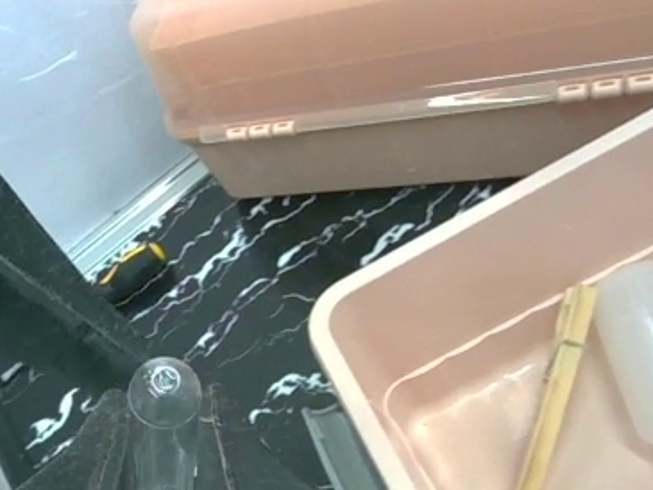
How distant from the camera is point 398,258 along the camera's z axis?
1.499 feet

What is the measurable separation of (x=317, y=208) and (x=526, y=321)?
0.761ft

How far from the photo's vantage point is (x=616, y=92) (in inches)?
20.89

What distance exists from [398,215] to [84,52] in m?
0.336

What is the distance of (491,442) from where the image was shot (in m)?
0.525

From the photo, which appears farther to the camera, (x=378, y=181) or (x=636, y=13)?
(x=378, y=181)

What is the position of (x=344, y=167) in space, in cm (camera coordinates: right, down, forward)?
(1.2, -6.3, 65.9)

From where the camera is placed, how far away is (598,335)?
51.4 cm

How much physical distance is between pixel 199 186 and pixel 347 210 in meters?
0.164

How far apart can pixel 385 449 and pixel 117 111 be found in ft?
1.723

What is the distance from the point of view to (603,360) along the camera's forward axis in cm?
53.5

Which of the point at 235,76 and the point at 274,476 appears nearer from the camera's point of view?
the point at 274,476

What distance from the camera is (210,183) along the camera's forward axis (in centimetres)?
76.4

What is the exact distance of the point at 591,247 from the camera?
51.7cm

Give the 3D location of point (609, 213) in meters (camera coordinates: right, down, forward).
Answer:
(0.163, -0.017, 0.500)

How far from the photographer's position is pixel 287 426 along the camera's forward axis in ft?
1.891

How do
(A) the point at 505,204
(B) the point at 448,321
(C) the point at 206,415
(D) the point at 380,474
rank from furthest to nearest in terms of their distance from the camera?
(B) the point at 448,321, (A) the point at 505,204, (D) the point at 380,474, (C) the point at 206,415

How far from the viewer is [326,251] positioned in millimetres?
669

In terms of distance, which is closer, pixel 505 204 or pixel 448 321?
pixel 505 204

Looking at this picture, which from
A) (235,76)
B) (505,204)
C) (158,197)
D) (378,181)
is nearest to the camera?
(505,204)

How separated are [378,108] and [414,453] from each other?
245mm

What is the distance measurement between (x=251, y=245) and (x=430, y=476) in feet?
0.889

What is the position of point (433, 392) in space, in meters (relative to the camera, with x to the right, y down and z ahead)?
(0.071, 0.101, 0.545)
